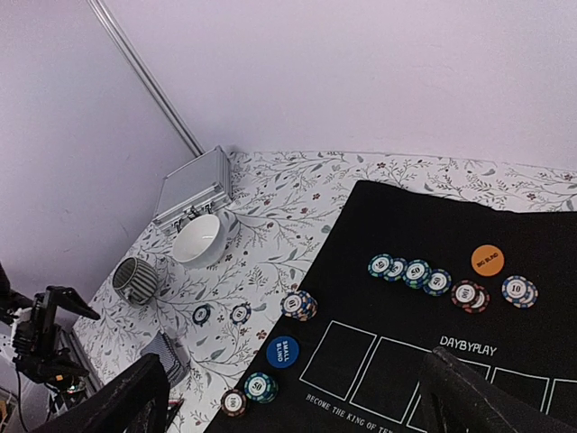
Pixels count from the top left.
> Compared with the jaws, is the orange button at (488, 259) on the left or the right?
In this image, the orange button at (488, 259) sits on the gripper's right.
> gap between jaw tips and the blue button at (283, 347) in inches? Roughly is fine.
The separation between the fingertips and the blue button at (283, 347) measures 14in.
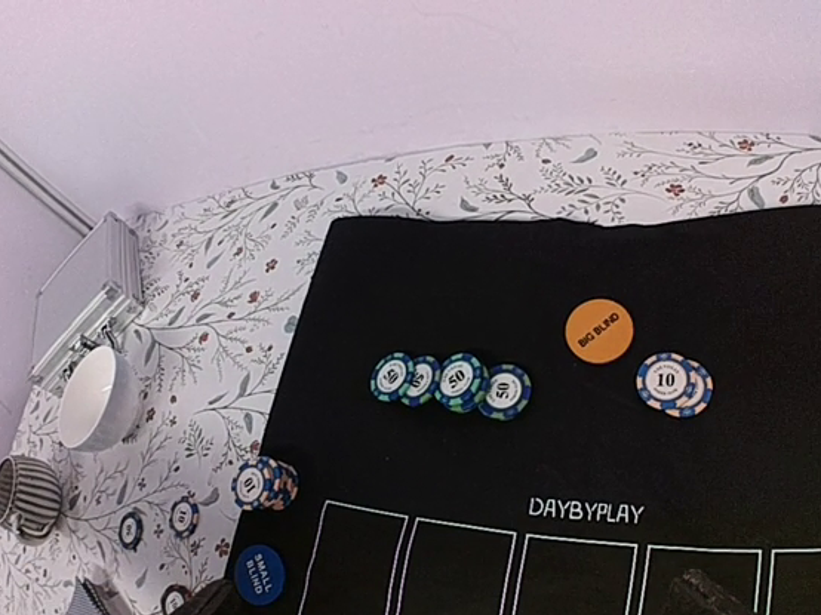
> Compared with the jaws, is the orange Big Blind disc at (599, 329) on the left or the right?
In this image, the orange Big Blind disc at (599, 329) sits on the gripper's right.
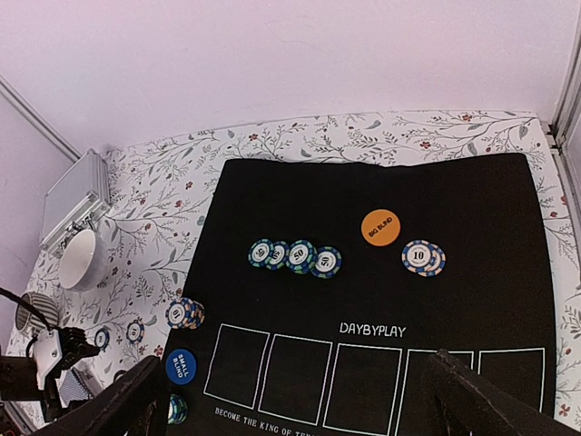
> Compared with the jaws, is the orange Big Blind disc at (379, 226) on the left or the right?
In this image, the orange Big Blind disc at (379, 226) sits on the gripper's right.
